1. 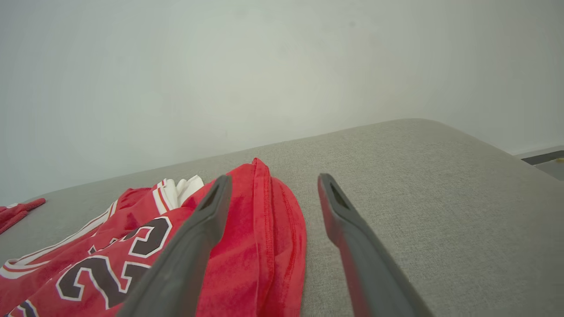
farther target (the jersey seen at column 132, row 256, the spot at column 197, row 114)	the spot at column 197, row 114
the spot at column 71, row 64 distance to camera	0.519 m
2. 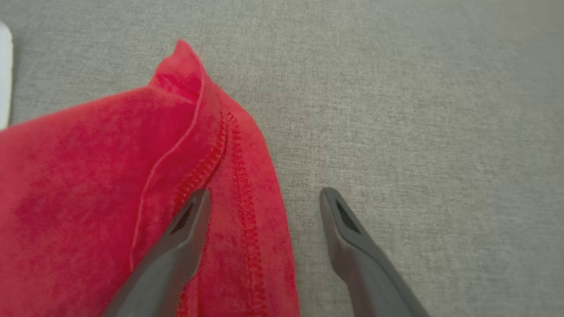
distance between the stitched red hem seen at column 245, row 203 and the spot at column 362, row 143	0.061 m
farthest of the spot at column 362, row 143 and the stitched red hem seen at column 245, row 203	the spot at column 362, row 143
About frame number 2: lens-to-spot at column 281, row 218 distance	0.105 m
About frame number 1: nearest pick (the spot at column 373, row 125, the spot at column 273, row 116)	the spot at column 373, row 125
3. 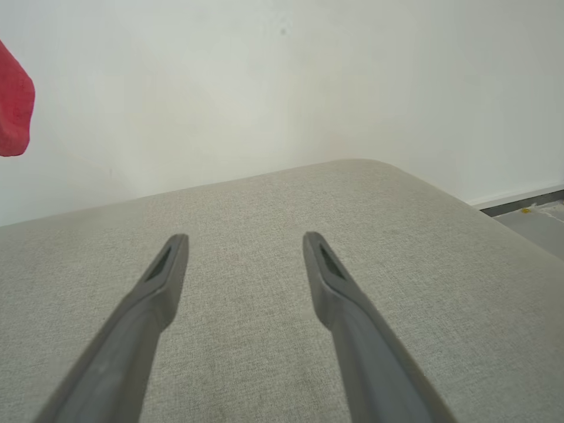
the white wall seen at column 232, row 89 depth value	0.546 m
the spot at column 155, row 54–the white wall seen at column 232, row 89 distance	0.141 m
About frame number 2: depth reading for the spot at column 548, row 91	0.161 m
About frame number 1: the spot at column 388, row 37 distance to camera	0.513 m
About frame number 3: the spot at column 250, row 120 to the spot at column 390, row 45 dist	0.304 m
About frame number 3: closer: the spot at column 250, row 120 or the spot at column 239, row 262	the spot at column 239, row 262
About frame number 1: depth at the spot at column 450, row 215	0.217 m
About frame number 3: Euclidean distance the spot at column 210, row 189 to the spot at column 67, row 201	0.348 m
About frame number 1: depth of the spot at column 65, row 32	0.485 m
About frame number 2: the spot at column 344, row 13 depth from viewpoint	0.183 m
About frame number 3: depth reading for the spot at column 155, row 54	0.490 m
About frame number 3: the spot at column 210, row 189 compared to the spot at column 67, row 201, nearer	the spot at column 210, row 189
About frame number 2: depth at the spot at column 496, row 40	0.181 m
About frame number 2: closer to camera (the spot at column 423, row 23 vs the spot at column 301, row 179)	the spot at column 301, row 179
